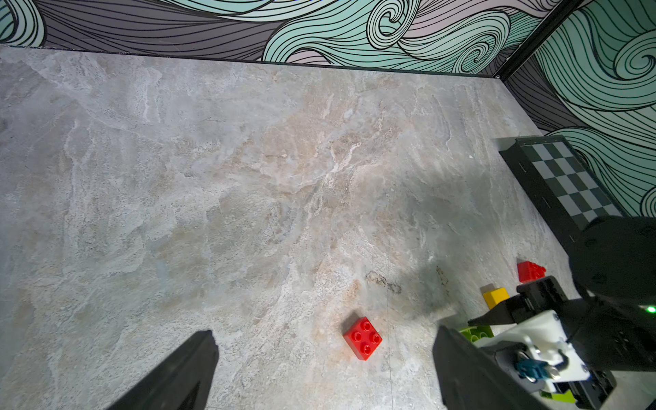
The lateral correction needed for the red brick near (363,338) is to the right.
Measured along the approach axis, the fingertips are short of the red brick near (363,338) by 4.5in.
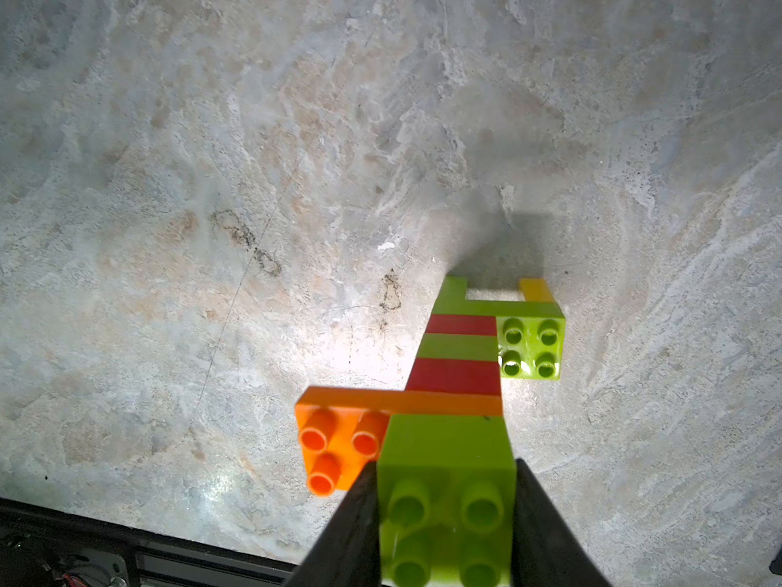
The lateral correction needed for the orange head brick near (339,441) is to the left.
